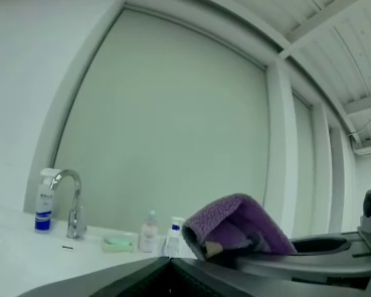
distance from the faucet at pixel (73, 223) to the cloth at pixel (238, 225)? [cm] Just about 56.7cm.
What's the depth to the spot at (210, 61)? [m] Approximately 1.302m.
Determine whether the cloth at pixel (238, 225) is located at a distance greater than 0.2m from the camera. No
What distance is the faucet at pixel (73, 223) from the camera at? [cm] It's about 40.7cm away.
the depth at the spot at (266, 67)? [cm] That's 166.8cm.
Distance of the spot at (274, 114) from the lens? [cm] It's 142.6cm away.
